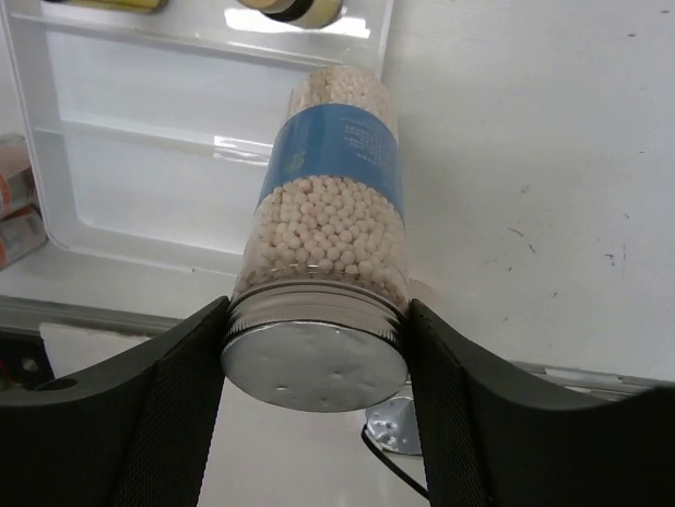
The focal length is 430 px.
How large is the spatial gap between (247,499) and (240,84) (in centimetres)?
53.9

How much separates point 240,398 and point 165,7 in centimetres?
39.4

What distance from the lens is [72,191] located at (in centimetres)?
39.5

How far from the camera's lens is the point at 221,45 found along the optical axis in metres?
0.32

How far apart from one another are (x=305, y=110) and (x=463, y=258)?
24.6cm

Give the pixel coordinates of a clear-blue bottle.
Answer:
(332, 200)

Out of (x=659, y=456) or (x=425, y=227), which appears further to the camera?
(x=425, y=227)

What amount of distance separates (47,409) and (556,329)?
0.44 m

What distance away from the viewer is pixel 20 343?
0.49m

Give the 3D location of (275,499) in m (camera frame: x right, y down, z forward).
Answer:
(-0.085, 0.339, 0.578)

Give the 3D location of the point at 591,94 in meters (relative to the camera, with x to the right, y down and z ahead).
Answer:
(0.190, -0.118, 0.317)

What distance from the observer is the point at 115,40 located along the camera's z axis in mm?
332

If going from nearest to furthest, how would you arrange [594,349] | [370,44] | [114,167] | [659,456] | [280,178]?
[659,456], [280,178], [370,44], [114,167], [594,349]

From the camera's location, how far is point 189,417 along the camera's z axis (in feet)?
0.34

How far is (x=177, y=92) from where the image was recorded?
345mm

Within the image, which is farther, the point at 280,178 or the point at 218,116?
the point at 218,116

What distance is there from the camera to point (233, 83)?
13.29 inches

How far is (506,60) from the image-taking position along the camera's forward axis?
314 millimetres
